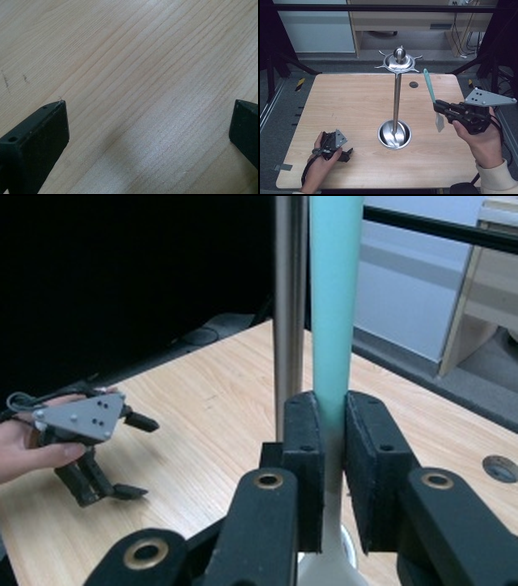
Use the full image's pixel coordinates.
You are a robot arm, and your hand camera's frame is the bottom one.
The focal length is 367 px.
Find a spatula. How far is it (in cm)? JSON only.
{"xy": [334, 323], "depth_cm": 8.4}
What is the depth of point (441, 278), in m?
1.497
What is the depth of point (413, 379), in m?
1.702
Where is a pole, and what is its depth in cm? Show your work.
Pixel: (290, 305)
Endpoints: (273, 319), (303, 319)
Size in the image = 303 - 273 = 30 px
Physical size: about 1.8 cm
Distance = focal length * physical size / size in the image = 367 * 1.8 / 30 = 22.0 cm
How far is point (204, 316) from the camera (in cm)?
191.3
